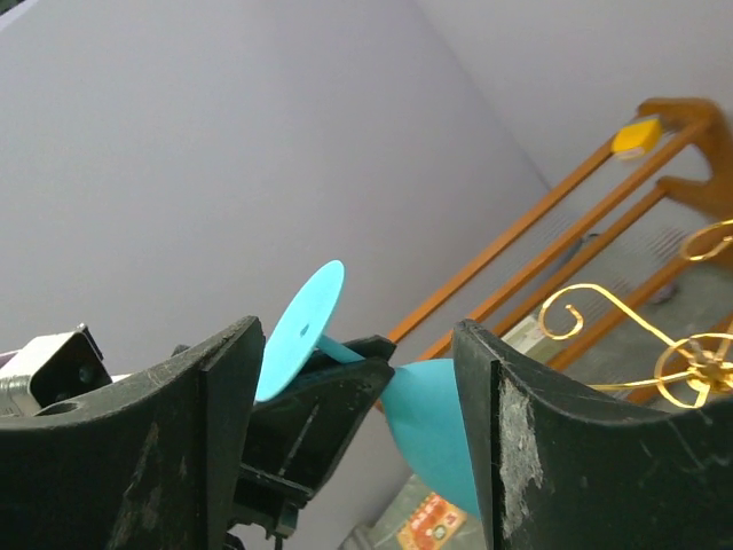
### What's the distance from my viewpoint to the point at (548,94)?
71.8 centimetres.

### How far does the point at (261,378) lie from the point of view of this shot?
22.4 centimetres.

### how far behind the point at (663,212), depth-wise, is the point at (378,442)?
13.3 centimetres.

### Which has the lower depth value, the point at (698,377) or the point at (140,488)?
The point at (140,488).

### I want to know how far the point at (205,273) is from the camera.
66.4 centimetres.

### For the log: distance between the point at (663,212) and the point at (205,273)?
68.7 centimetres.

